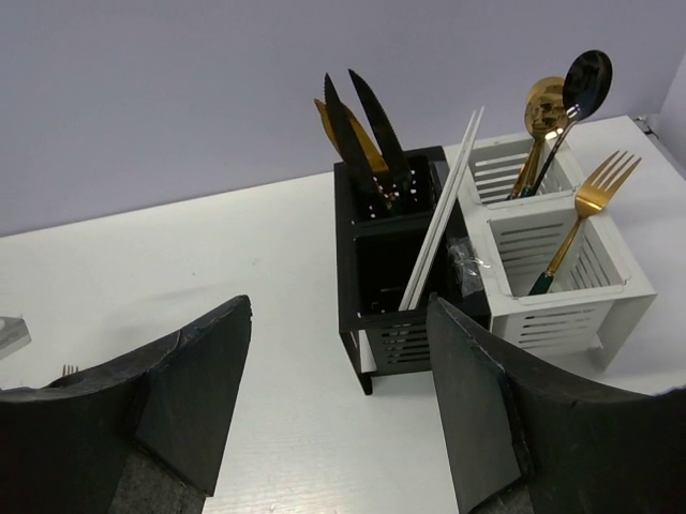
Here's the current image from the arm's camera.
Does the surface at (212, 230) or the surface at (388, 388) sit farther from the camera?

The surface at (212, 230)

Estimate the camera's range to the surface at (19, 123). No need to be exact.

518 mm

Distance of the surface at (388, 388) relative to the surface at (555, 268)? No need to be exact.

185 mm

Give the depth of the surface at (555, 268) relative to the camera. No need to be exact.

344 mm

